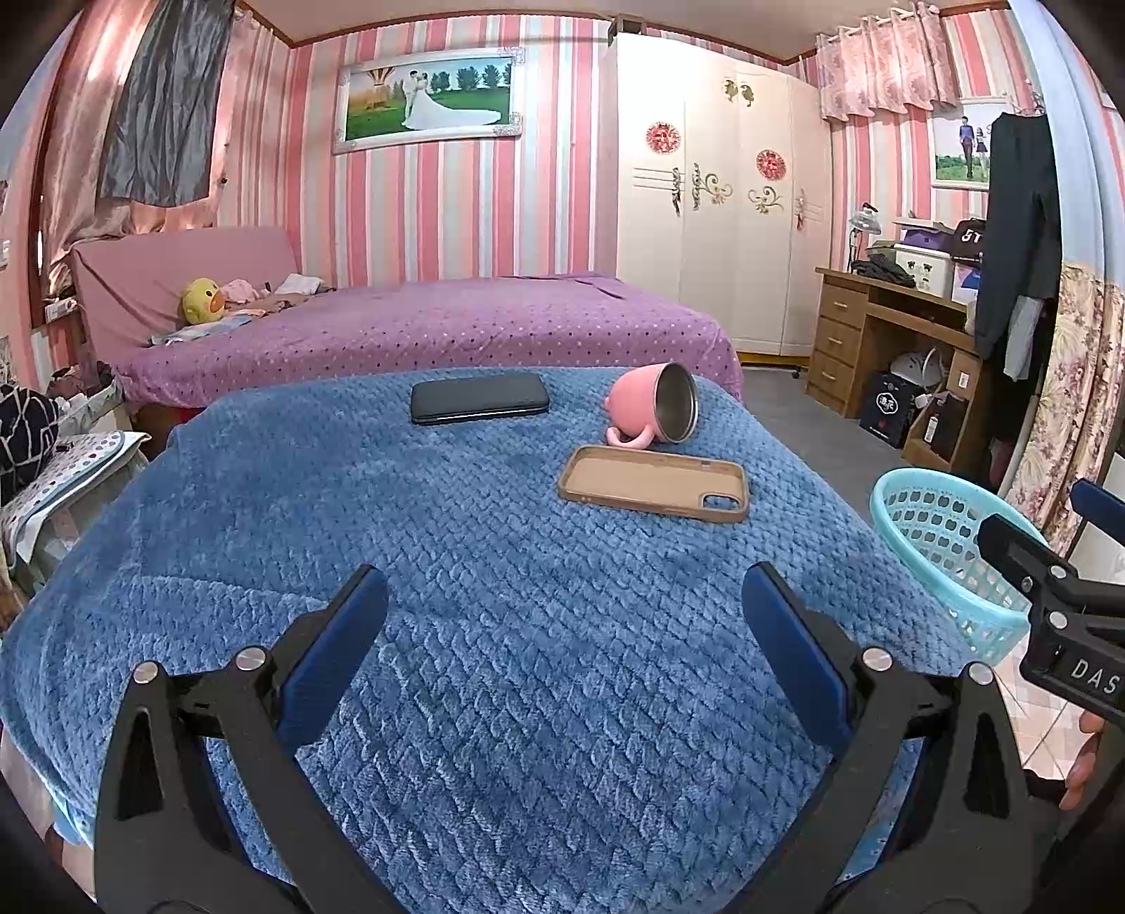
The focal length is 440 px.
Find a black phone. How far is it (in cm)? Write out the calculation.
Pixel: (513, 391)
Edges: (411, 404), (546, 391)
Size in pixels = √((546 − 411)² + (404 − 391)²) = 136 px
True size ≈ 15.2 cm
Distance = focal length × true size / size in pixels = 440 × 15.2 / 136 = 49.2 cm
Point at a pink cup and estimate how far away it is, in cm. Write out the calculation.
Pixel: (654, 401)
Edges: (645, 366), (655, 439)
Size in pixels = √((655 − 645)² + (439 − 366)²) = 74 px
True size ≈ 6.8 cm
Distance = focal length × true size / size in pixels = 440 × 6.8 / 74 = 40.4 cm
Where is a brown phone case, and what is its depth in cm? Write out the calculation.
Pixel: (615, 477)
Edges: (564, 468), (748, 496)
Size in pixels = √((748 − 564)² + (496 − 468)²) = 186 px
True size ≈ 15.4 cm
Distance = focal length × true size / size in pixels = 440 × 15.4 / 186 = 36.4 cm
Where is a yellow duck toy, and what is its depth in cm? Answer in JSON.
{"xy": [204, 303], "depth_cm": 135.0}
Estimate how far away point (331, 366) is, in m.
1.017
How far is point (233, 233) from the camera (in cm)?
175.6
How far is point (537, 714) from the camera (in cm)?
16.9
